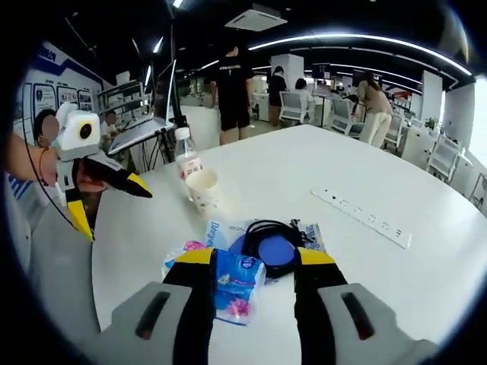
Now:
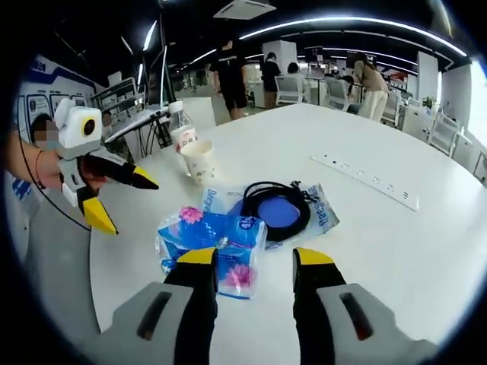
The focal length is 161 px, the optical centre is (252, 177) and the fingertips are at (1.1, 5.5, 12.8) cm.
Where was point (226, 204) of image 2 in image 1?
[228, 239]
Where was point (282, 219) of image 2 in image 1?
[280, 257]
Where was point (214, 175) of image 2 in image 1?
[217, 206]
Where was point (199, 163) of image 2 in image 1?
[204, 196]
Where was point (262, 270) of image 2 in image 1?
[261, 305]
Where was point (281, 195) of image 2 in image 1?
[281, 233]
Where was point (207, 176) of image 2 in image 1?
[210, 207]
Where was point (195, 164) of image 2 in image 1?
[199, 197]
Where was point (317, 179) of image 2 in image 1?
[315, 217]
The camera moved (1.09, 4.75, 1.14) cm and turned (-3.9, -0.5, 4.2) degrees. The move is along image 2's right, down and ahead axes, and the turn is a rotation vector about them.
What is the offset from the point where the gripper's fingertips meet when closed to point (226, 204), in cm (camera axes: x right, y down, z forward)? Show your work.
In image 1: (228, 239)
Lens distortion: too large to triangulate
Depth ≈ 26.7 cm
Right of the camera ≈ -4.4 cm
Down from the camera ≈ 4.7 cm
From the fingertips = (right, down, depth) − fingertips = (-4.4, 4.7, 26.7) − (1.1, 5.5, 12.8) = (-5.5, -0.8, 13.9) cm
Would closing now pinch that exact spot? no
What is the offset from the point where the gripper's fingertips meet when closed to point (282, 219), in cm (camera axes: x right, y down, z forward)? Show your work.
In image 1: (280, 257)
Lens distortion: too large to triangulate
Depth ≈ 22.7 cm
Right of the camera ≈ 4.5 cm
Down from the camera ≈ 6.2 cm
From the fingertips = (right, down, depth) − fingertips = (4.5, 6.2, 22.7) − (1.1, 5.5, 12.8) = (3.4, 0.7, 9.9) cm
Would closing now pinch that exact spot? no
